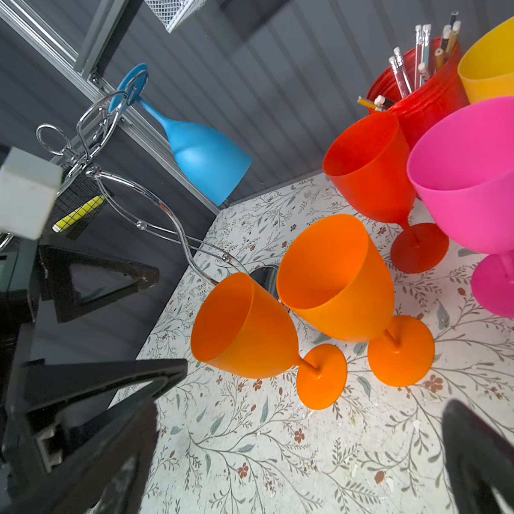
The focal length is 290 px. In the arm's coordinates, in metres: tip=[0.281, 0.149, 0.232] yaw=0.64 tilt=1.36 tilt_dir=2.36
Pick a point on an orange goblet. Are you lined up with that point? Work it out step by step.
Orange goblet: at (335, 268)
Where the gripper would land, going straight down: below the picture
Offset right in the picture: about -0.025 m
Offset up in the picture: about 0.158 m
Picture right, in the arm's axes = (cos(yaw), sin(yaw)) = (cos(0.64), sin(0.64)) = (0.802, 0.597)
Picture up, in the arm's axes = (-sin(yaw), cos(yaw)) = (-0.597, 0.802)
Move = offset right * picture right + offset up * picture up = -0.025 * (0.802, 0.597) + 0.158 * (-0.597, 0.802) = (-0.114, 0.112) m
Target = tip + move = (0.281, 0.149) + (-0.114, 0.112) = (0.167, 0.261) m
Distance to move = sqrt((-0.114)^2 + 0.112^2) = 0.160 m
Lined up (within 0.02 m)? 0.160 >= 0.02, so no
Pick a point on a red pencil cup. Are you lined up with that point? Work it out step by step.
Red pencil cup: at (438, 99)
Where the gripper would land, going straight down: below the picture
Offset right in the picture: about 0.129 m
Offset up in the picture: about 0.288 m
Picture right, in the arm's axes = (cos(yaw), sin(yaw)) = (cos(0.64), sin(0.64)) = (0.802, 0.597)
Picture up, in the arm's axes = (-sin(yaw), cos(yaw)) = (-0.597, 0.802)
Move = offset right * picture right + offset up * picture up = 0.129 * (0.802, 0.597) + 0.288 * (-0.597, 0.802) = (-0.068, 0.308) m
Target = tip + move = (0.281, 0.149) + (-0.068, 0.308) = (0.213, 0.457) m
Distance to move = sqrt((-0.068)^2 + 0.308^2) = 0.315 m
Lined up (within 0.02 m)? 0.315 >= 0.02, so no
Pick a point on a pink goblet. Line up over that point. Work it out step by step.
Pink goblet: at (481, 168)
Where the gripper would land, going straight down: below the picture
Offset right in the picture: about 0.119 m
Offset up in the picture: about 0.180 m
Picture right, in the arm's axes = (cos(yaw), sin(yaw)) = (cos(0.64), sin(0.64)) = (0.802, 0.597)
Picture up, in the arm's axes = (-sin(yaw), cos(yaw)) = (-0.597, 0.802)
Move = offset right * picture right + offset up * picture up = 0.119 * (0.802, 0.597) + 0.180 * (-0.597, 0.802) = (-0.012, 0.215) m
Target = tip + move = (0.281, 0.149) + (-0.012, 0.215) = (0.269, 0.364) m
Distance to move = sqrt((-0.012)^2 + 0.215^2) = 0.215 m
Lined up before moving (within 0.02 m)? 0.215 >= 0.02, so no
